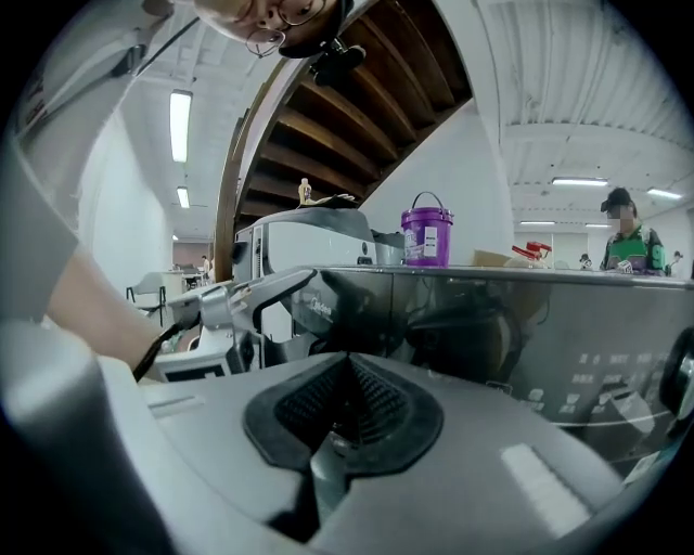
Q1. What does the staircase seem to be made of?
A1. The staircase seems to be made of dark brown wood.

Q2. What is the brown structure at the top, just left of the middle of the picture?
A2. It is a curved staircase seen from below.

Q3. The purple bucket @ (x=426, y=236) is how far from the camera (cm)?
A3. 43.6

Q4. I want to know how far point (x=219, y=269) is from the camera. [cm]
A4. 118.2

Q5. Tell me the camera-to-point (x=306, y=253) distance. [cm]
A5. 51.6

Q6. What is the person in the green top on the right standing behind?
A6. The person is behind the shiny grey surface that runs across the right side.

